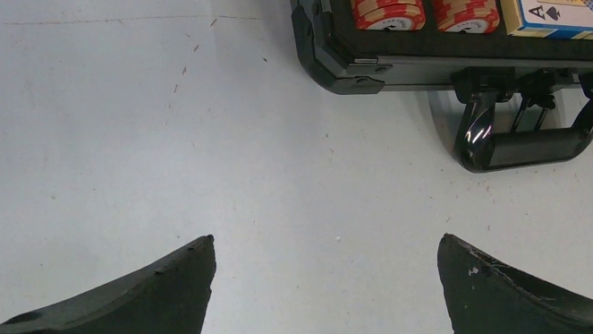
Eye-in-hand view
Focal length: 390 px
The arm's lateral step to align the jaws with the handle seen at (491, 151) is 11.0 centimetres right.
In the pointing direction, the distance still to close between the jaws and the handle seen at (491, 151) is 10.6 centimetres.
